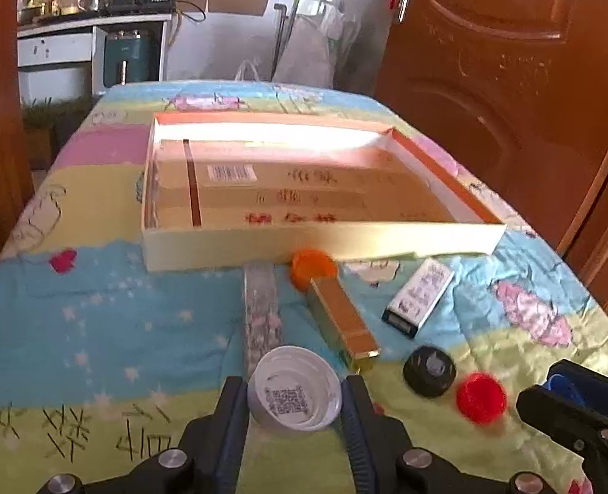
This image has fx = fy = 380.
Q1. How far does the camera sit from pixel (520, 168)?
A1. Pixel (520, 168) sits about 68.3 cm away.

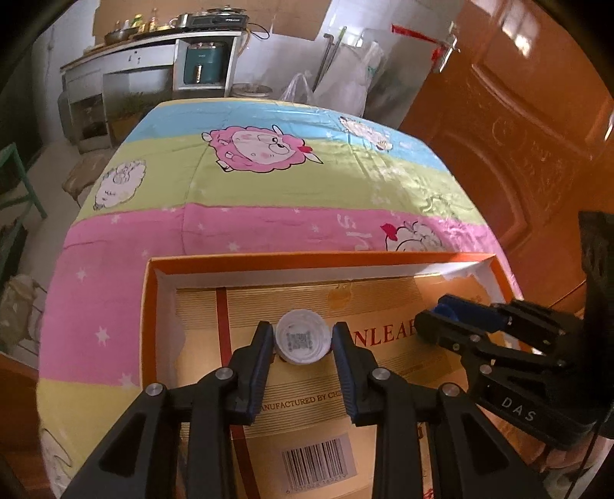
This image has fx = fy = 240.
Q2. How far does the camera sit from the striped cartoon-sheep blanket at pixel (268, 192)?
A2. The striped cartoon-sheep blanket at pixel (268, 192) sits about 19.3 cm away.

